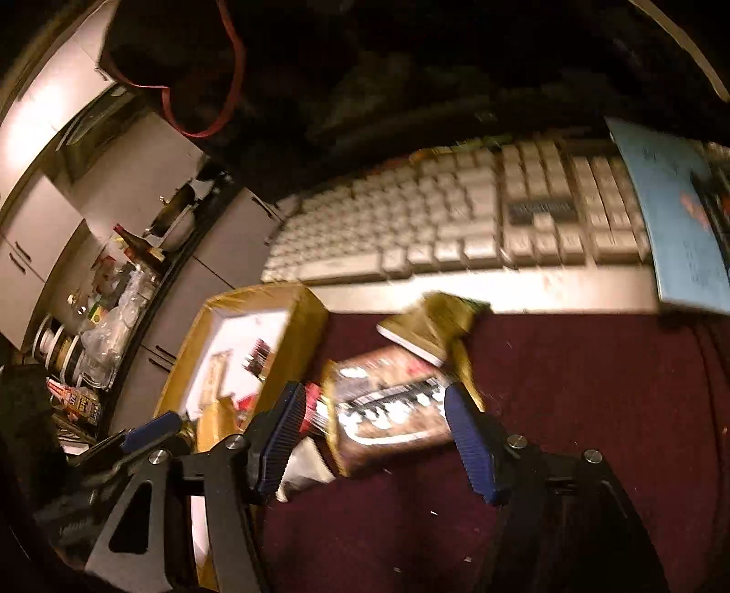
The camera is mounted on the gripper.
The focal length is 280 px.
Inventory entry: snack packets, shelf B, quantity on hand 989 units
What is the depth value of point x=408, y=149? 259 millimetres.
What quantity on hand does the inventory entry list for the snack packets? 989 units
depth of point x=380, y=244 240 millimetres.
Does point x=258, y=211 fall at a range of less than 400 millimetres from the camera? No.
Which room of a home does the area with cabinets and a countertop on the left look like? Kitchen
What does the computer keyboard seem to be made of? Hard plastic
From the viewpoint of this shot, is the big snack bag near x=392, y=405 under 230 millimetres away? Yes.
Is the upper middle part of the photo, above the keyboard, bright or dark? Dark
